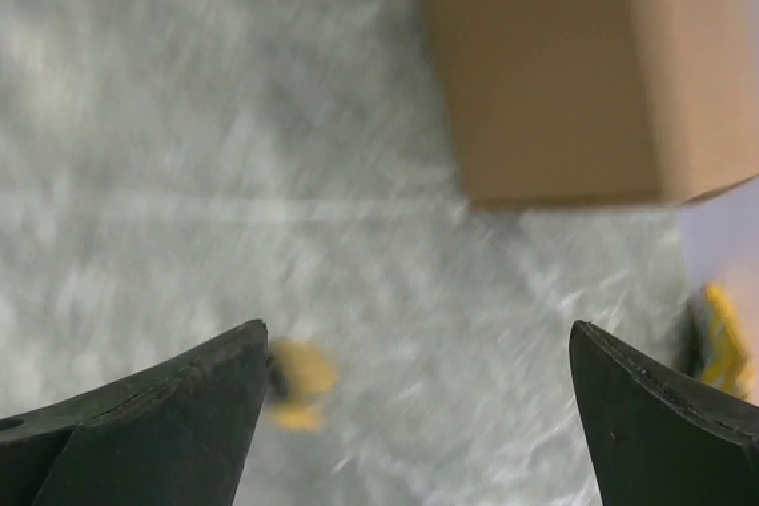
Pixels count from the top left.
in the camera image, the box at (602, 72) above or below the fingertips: Above.
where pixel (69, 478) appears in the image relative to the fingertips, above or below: Below.
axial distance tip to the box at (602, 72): 0.140 m.
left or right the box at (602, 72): Right.
